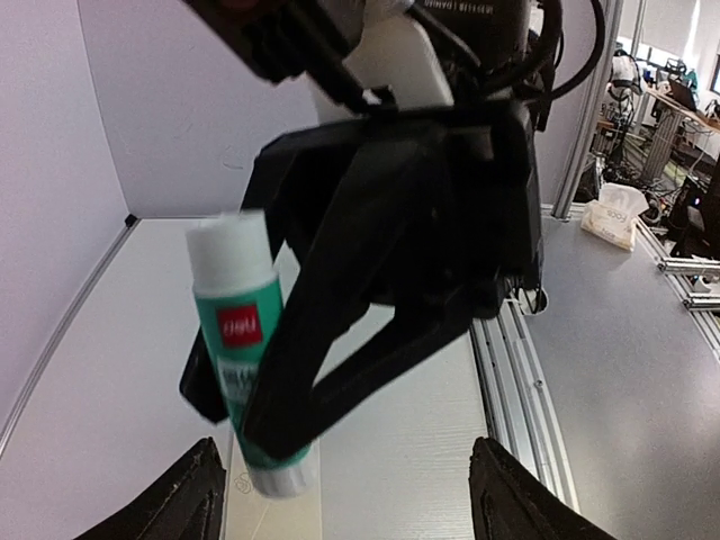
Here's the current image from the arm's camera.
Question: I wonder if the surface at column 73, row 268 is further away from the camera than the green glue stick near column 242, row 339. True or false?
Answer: true

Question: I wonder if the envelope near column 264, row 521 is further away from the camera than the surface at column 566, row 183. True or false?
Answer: false

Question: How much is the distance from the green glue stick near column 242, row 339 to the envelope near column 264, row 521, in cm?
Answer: Somewhere around 40.6 cm.

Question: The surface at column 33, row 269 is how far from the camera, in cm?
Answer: Around 52.6 cm.

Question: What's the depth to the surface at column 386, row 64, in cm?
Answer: 10.5 cm or so.

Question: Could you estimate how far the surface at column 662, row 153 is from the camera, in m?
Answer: 2.229 m or so.

